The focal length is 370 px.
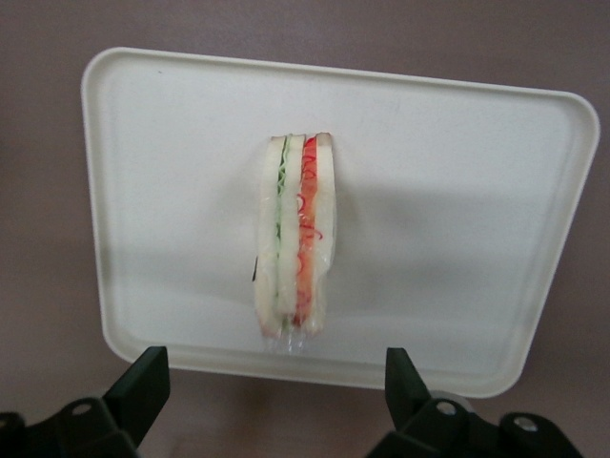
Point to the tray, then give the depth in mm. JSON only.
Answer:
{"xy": [458, 191], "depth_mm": 287}

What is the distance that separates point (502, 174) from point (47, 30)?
1.159 ft

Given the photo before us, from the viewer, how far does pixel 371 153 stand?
0.28 meters

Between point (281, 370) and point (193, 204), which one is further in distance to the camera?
point (281, 370)

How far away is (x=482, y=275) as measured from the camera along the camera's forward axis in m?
0.31

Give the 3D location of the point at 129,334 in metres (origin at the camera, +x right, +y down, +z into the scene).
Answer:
(-0.165, 0.093, 0.340)

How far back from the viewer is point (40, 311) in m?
0.34

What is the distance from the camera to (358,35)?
258 millimetres

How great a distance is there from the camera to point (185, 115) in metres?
0.28

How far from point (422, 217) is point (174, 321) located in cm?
23.5

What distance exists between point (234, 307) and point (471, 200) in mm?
217

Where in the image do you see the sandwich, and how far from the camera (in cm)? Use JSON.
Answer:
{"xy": [295, 239], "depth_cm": 22.2}

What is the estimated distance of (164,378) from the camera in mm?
144

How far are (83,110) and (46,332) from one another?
21.4 cm

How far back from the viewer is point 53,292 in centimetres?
33.3

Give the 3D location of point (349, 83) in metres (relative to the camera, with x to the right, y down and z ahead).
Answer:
(0.030, -0.109, 0.267)

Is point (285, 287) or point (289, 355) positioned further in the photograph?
point (289, 355)

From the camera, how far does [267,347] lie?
0.34 meters

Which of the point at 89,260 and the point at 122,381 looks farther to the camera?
the point at 89,260
